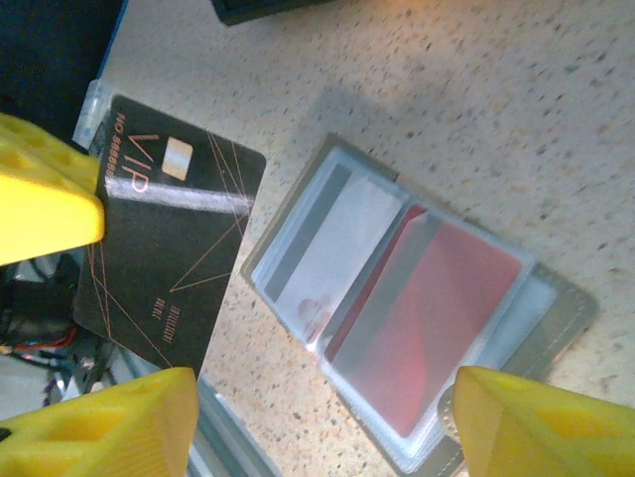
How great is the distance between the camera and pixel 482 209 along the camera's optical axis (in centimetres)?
16.5

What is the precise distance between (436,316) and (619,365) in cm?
6.1

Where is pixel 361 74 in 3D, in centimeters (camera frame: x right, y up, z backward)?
(2.5, 9.9, -22.7)

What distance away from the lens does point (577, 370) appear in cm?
13.2

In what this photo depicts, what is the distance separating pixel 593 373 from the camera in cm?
12.9

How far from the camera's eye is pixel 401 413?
16.0 centimetres

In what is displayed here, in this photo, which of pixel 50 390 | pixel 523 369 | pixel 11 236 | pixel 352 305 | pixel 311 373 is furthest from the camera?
pixel 50 390

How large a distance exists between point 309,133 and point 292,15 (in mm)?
107

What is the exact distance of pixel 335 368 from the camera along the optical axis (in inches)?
7.28

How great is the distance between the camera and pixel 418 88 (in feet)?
0.653

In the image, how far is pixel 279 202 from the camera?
0.252 meters

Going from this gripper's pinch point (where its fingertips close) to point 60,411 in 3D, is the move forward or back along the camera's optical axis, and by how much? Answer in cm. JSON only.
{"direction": "back", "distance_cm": 2.3}

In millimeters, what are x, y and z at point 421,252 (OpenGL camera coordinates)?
(44, -4, -167)

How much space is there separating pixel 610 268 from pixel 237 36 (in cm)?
32.1

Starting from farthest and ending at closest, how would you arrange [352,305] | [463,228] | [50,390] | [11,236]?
[50,390]
[352,305]
[463,228]
[11,236]

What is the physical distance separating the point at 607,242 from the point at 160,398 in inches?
5.80

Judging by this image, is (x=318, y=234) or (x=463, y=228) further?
(x=318, y=234)

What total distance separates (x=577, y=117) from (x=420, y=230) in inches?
2.89

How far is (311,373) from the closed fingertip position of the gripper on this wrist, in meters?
0.118

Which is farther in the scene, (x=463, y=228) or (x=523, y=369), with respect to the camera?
(x=463, y=228)

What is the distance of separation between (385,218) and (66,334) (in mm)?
368

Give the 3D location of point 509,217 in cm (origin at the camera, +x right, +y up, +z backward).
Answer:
(7.7, 1.0, -15.7)

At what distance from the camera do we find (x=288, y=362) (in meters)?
0.218

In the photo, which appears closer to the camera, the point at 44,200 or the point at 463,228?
the point at 44,200

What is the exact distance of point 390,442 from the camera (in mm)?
164

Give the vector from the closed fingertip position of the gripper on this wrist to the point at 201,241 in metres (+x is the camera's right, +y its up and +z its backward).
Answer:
(-0.038, 0.035, -0.029)

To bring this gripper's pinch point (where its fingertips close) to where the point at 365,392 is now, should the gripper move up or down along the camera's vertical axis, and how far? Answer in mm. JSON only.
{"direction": "down", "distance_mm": 32}
